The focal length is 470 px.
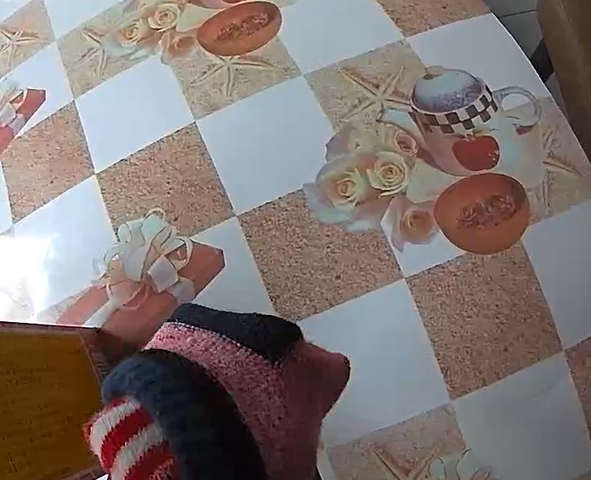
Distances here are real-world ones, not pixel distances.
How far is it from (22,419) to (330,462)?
14.3 cm

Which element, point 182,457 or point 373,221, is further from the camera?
point 373,221

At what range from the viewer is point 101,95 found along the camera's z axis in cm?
27.2

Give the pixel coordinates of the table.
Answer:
(287,138)

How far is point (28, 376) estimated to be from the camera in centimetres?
15.9

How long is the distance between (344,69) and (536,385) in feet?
0.63

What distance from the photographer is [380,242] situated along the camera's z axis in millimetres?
232

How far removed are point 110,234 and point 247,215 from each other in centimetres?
7.8

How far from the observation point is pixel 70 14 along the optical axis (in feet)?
0.96

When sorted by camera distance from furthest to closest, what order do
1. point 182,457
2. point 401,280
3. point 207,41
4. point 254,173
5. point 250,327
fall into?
point 207,41, point 254,173, point 401,280, point 250,327, point 182,457

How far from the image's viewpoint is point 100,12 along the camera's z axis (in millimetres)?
288

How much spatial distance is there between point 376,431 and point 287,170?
5.40 inches

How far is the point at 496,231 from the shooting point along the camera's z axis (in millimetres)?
225

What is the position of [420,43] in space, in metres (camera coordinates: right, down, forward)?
(0.075, -0.116, 0.253)

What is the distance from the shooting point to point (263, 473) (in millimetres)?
73

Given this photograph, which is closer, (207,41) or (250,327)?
(250,327)

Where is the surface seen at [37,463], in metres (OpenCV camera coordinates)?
(-0.092, 0.078, 0.138)

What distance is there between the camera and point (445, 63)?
9.78 inches
